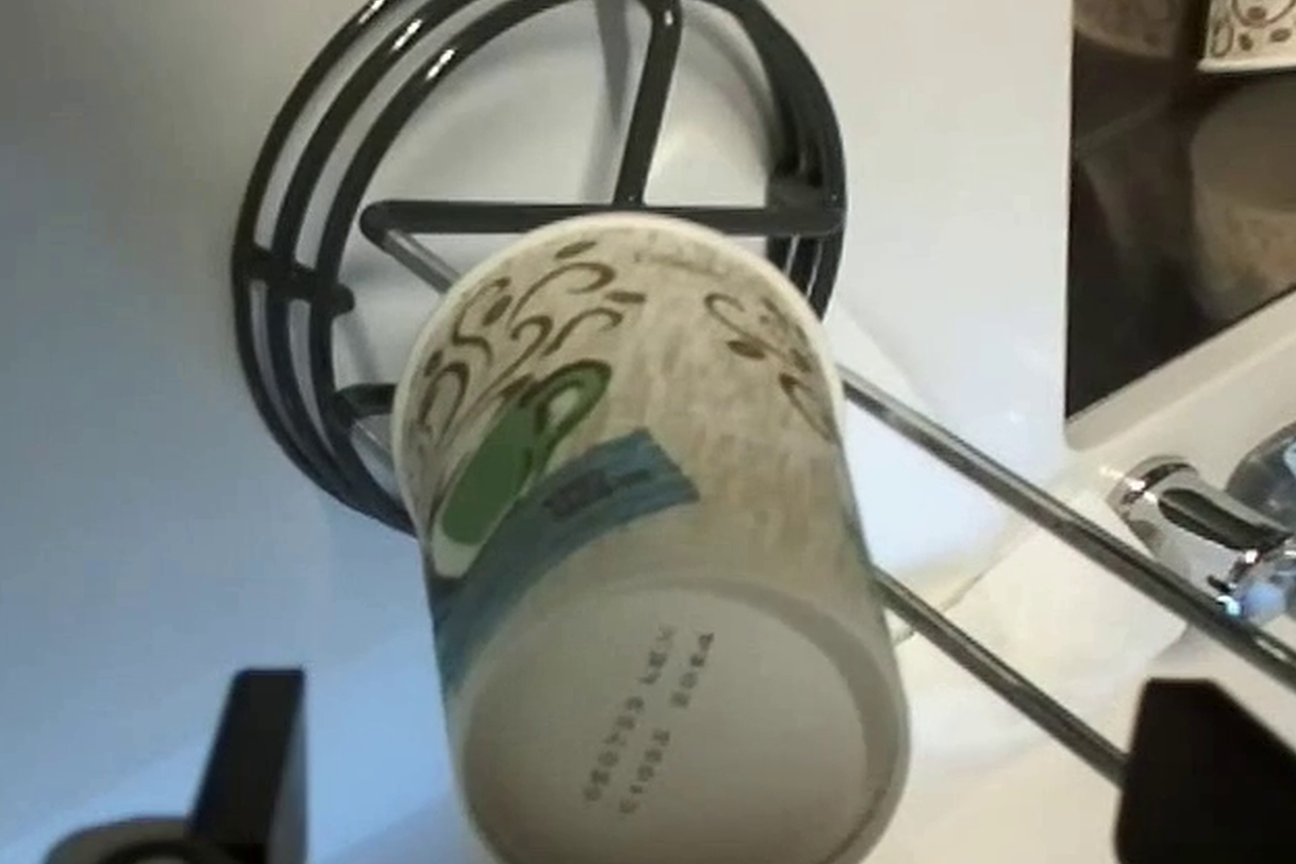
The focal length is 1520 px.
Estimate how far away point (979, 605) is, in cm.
52.2
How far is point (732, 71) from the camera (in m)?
0.383
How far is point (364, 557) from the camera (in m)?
0.419
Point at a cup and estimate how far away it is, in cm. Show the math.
Position in the image: (624, 470)
Edges: (436, 620), (860, 531)
Span in the image = √((860 - 436)² + (620 - 531)²) = 433 px
Real span ≈ 6.0 cm
Distance from the camera = focal length · real span / span in the image = 1520 · 6.0 / 433 = 21.1 cm
